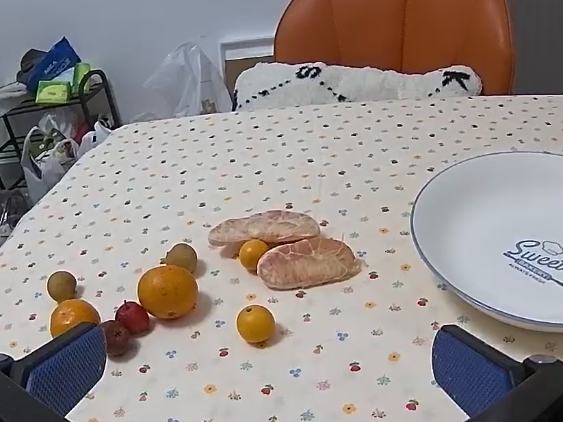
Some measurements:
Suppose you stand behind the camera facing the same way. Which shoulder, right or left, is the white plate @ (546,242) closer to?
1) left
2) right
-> 2) right
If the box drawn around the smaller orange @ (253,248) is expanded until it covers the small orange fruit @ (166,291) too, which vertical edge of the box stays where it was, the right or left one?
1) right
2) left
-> 1) right
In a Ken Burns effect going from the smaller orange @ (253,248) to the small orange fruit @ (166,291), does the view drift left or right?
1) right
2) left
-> 2) left
